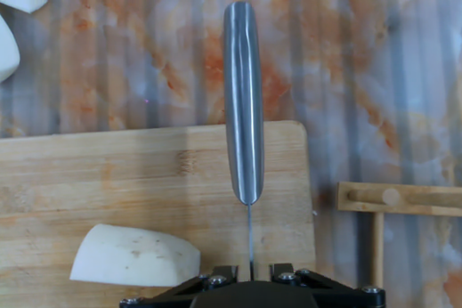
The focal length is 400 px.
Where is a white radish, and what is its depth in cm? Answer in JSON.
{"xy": [126, 256], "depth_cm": 26.9}
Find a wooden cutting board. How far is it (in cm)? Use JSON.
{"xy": [137, 178], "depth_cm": 30.6}
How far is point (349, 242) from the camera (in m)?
0.312
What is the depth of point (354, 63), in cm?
32.6
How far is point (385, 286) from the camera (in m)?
0.308
